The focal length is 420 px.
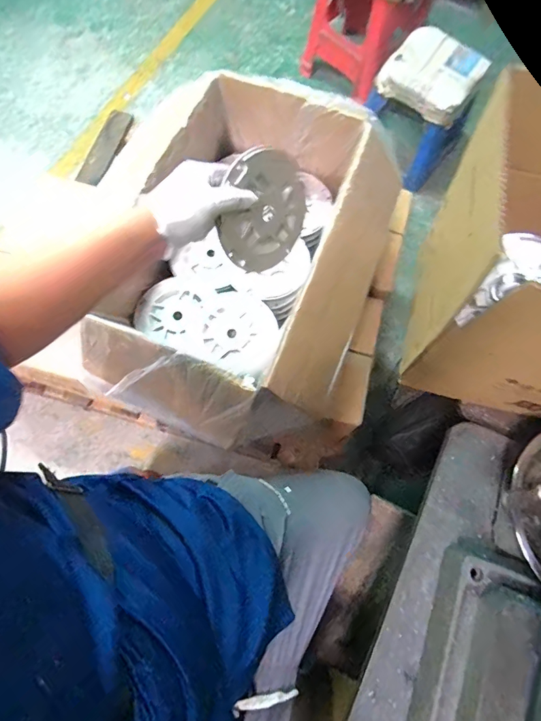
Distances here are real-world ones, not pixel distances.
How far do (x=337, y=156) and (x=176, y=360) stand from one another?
43.3 centimetres

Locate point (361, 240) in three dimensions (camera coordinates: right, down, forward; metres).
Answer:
(0.135, -0.178, 0.630)

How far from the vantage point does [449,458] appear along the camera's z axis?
608 mm

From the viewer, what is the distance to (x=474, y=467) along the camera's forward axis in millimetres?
603

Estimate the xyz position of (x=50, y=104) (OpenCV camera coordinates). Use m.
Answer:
(-0.828, -0.961, 1.594)

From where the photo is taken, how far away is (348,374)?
27.84 inches

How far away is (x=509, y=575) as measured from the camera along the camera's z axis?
0.515 metres

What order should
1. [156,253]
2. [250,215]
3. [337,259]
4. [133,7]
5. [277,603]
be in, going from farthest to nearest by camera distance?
1. [133,7]
2. [337,259]
3. [277,603]
4. [250,215]
5. [156,253]

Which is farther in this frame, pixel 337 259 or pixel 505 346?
pixel 505 346

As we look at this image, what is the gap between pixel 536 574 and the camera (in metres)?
0.518

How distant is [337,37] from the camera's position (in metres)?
1.479

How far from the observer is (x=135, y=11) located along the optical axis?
1.719 metres

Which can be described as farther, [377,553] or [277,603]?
[377,553]

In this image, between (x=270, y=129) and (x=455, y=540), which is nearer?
(x=455, y=540)

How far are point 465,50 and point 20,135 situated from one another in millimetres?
1546

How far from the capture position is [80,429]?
127.3 centimetres

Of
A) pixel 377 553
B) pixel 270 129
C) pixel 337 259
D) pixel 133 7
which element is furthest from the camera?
pixel 133 7

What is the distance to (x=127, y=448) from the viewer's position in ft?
4.057

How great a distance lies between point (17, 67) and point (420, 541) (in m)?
2.137

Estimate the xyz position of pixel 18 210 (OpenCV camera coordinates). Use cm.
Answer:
(-97.4, -57.7, 163.8)

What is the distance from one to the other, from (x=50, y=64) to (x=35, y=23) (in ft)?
0.577

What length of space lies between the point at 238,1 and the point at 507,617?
7.252ft

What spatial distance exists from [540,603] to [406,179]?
1.375 metres
